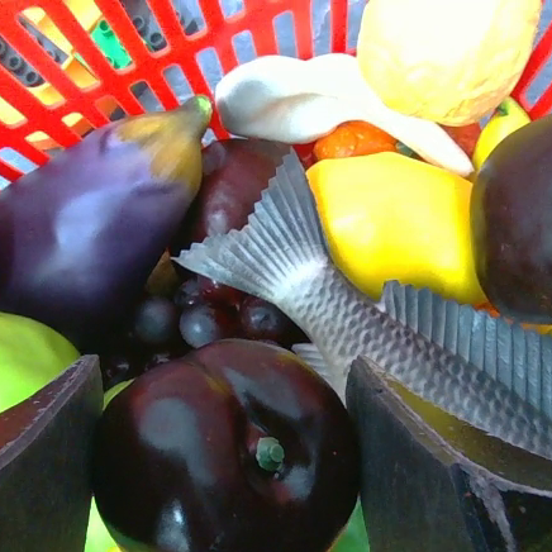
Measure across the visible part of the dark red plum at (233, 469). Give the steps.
Actual size ≈ 5.9 cm
Edge pixels: (109, 532), (346, 413)
Size in the image = √((346 - 109)² + (532 - 413)²) = 265 px
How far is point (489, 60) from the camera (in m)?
0.18
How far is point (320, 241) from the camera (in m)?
0.19
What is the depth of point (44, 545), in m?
0.10
